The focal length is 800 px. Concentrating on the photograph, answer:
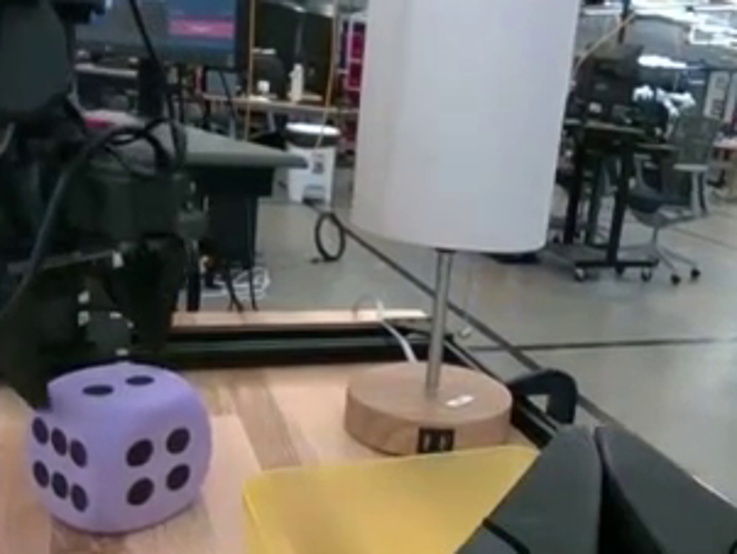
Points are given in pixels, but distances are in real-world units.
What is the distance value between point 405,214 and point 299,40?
191.45 inches

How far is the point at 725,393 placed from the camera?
3.145 metres

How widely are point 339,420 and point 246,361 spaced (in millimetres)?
150

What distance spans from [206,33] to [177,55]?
74mm

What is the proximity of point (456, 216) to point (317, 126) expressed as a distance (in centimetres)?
473.9

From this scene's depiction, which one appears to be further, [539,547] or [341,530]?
[341,530]

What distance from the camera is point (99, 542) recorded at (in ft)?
1.641

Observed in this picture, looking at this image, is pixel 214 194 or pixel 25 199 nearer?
pixel 25 199

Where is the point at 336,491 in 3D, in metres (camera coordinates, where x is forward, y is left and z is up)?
(0.459, 0.017, -0.122)

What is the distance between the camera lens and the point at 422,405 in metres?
0.650

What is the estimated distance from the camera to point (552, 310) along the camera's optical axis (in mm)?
4146

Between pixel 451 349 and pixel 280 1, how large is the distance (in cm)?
473.3

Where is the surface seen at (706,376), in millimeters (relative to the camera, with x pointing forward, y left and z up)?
(3329, -1492, -437)

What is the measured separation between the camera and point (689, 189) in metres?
5.172

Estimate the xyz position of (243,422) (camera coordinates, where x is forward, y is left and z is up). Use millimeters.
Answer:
(678, 98, -120)

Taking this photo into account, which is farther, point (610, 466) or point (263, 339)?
point (263, 339)

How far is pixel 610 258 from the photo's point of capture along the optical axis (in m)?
4.894

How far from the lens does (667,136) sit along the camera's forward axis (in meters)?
5.008

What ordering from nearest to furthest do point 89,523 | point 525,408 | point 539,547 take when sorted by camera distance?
1. point 539,547
2. point 89,523
3. point 525,408

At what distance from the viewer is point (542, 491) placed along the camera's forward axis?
8.0 cm

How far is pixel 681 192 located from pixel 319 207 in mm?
2428

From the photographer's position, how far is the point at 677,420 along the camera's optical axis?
2.839m

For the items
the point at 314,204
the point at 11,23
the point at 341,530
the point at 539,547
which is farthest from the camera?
the point at 314,204
